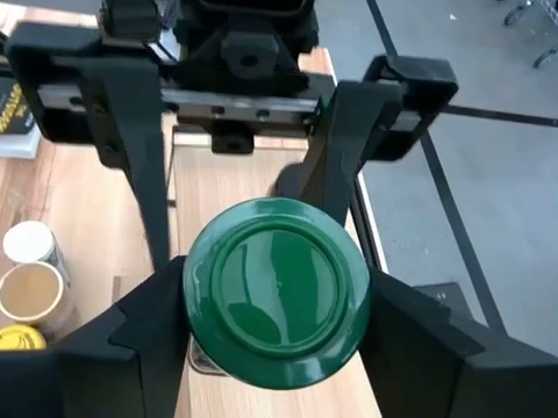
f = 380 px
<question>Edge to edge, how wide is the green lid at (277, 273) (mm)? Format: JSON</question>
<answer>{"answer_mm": 42}</answer>
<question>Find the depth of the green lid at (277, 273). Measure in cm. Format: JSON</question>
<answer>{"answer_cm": 8.7}</answer>
